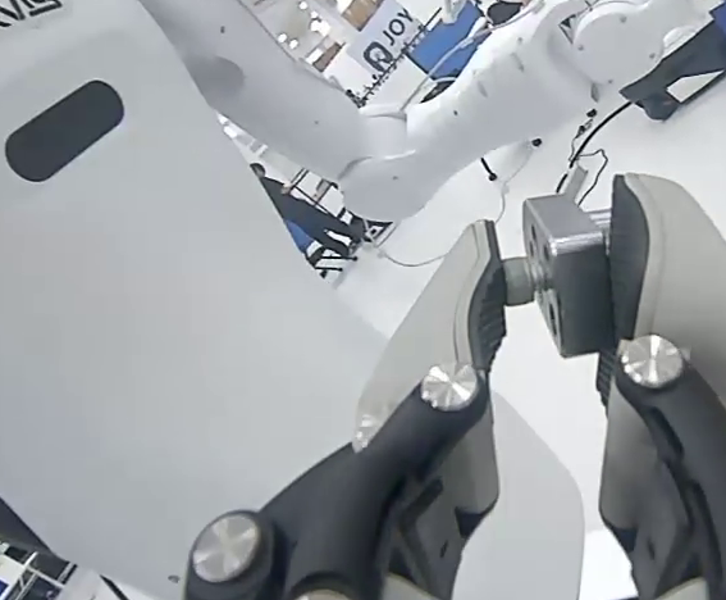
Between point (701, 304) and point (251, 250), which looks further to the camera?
point (251, 250)

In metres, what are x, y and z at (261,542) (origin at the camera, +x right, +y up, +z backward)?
(-0.011, -0.028, -0.080)

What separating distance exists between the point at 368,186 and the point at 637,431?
0.60m

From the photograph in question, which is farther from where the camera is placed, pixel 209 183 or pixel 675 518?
pixel 209 183

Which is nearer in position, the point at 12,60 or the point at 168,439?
the point at 12,60

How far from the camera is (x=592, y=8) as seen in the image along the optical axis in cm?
47.7

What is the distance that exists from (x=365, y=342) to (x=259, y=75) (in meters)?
0.27

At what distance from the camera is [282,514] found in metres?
0.09

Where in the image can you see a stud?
(520,281)

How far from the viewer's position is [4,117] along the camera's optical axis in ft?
0.97

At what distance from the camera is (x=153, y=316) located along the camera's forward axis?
0.35 m

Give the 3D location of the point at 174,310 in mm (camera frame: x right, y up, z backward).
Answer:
(-94, -4, -362)

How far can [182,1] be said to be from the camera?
492mm

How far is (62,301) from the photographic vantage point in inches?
12.58

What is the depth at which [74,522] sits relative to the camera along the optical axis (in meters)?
0.35

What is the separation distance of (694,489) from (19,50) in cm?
32.8

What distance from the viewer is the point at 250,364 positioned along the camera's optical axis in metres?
0.39

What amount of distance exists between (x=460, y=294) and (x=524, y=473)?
0.41m
